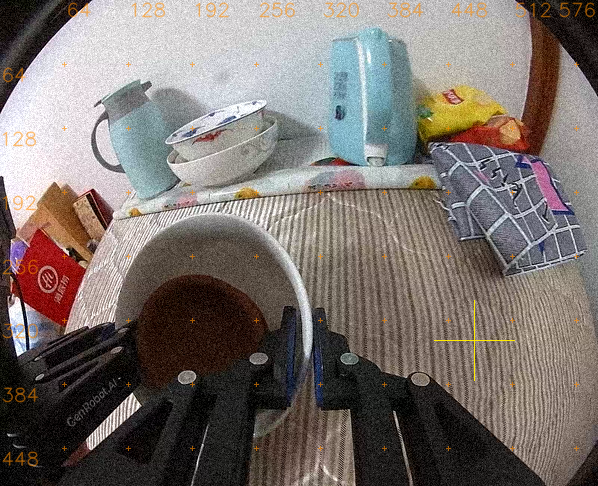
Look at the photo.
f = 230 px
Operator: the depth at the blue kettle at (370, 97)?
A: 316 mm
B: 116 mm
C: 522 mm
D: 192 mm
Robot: D
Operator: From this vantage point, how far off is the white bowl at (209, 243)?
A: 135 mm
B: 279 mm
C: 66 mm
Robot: A
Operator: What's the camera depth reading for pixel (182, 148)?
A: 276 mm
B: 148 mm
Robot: A
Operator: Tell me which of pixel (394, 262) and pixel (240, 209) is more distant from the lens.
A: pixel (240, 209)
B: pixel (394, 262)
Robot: A
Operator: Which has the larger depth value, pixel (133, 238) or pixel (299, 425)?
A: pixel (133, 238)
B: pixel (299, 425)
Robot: A
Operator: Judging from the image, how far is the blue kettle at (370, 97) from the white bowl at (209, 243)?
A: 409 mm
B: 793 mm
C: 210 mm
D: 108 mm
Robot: C
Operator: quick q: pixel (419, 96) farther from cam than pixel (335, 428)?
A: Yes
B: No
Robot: A
